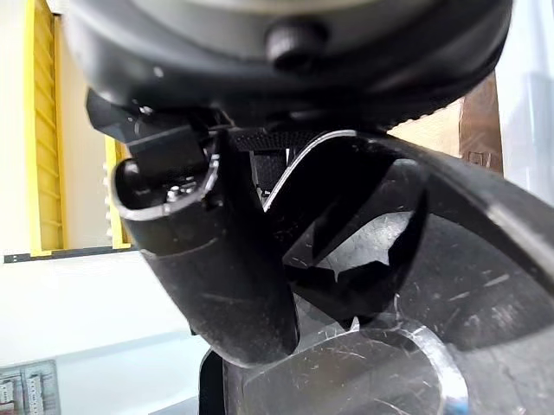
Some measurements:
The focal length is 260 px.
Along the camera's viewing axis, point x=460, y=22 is 1.7 in out.
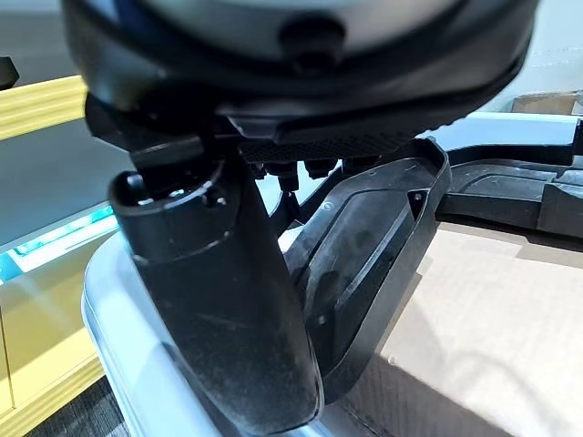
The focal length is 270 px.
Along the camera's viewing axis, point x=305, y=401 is 3.3 in out.
